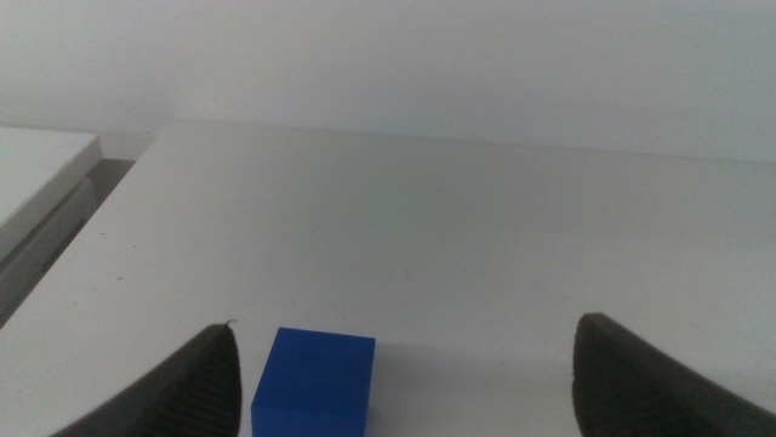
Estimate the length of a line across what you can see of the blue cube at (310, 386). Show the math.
Physical size ~ 5.1 cm
Edges: (260, 381), (369, 393)
Apparent size = sqrt((369 - 260)**2 + (393 - 381)**2) = 110 px
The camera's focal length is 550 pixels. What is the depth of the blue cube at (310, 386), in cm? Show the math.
Depth = focal length * physical size / apparent size = 550 * 5.1 / 110 = 25.5 cm
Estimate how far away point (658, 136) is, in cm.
62.0
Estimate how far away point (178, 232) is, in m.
0.435
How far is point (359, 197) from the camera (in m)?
0.503
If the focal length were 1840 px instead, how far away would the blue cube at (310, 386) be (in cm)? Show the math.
Depth = focal length * physical size / apparent size = 1840 * 5.1 / 110 = 85.3 cm
